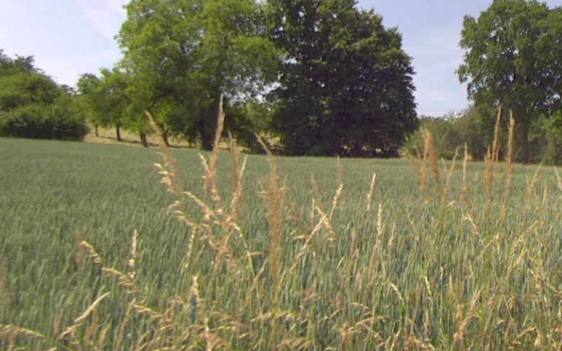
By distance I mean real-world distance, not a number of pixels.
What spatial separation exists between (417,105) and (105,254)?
51.7 meters

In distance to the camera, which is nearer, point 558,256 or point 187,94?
point 558,256

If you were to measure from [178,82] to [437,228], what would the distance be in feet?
142

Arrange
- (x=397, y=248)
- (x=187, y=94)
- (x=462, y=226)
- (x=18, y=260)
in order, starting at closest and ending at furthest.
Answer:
1. (x=18, y=260)
2. (x=397, y=248)
3. (x=462, y=226)
4. (x=187, y=94)

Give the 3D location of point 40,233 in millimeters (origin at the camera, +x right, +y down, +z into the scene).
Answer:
(-1441, 342, 4559)

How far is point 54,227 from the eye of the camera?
16.6ft

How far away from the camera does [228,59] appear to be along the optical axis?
155ft

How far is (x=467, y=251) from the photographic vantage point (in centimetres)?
522

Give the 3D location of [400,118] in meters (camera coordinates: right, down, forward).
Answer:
(9.09, -4.17, 52.55)

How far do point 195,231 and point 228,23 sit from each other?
1787 inches

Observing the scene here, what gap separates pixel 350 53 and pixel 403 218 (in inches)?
1804

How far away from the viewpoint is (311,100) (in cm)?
4978

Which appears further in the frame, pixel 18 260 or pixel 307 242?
pixel 307 242

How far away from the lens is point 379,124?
53.3 m

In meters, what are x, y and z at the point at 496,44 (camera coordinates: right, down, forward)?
(24.09, -14.16, 75.95)

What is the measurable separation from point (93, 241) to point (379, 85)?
48.3m

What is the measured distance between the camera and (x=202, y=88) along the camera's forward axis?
4724 centimetres

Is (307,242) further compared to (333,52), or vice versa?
(333,52)

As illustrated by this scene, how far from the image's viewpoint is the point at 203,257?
423 cm

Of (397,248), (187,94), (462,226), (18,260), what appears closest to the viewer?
(18,260)

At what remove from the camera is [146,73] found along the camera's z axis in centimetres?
4719

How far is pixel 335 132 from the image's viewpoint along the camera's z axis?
54.0m

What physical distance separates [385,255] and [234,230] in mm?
1244
